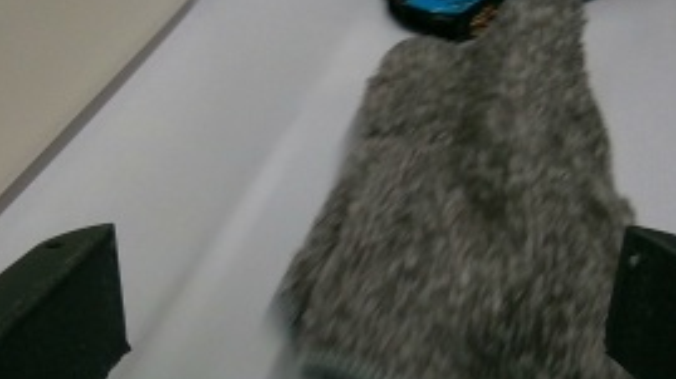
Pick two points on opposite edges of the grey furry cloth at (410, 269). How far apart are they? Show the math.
True size: about 12.8 cm
Opposite edges: (283, 302), (631, 213)
Size in the image = sqrt((631 - 283)^2 + (302 - 213)^2) = 359 px
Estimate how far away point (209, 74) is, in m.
0.27
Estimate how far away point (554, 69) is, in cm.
21.4
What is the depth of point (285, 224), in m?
0.22
